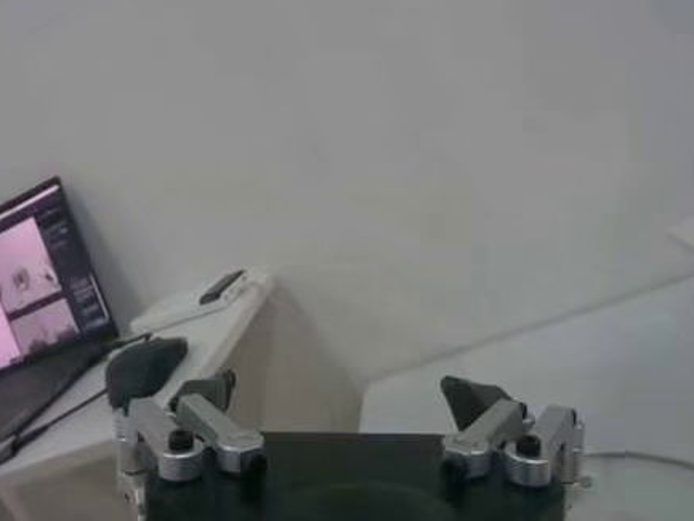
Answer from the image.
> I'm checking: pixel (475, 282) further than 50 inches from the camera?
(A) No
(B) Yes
(A) No
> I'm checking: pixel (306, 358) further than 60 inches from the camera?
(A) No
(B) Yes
(A) No
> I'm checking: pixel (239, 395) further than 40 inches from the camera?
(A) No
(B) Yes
(A) No
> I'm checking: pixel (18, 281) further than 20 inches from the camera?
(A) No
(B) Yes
(B) Yes
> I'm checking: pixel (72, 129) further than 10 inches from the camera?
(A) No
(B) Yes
(B) Yes
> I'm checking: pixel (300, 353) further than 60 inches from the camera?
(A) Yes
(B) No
(B) No
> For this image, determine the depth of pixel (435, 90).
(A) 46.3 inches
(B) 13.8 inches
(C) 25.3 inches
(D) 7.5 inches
(C) 25.3 inches
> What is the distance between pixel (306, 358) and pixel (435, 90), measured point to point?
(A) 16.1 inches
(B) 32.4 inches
(A) 16.1 inches
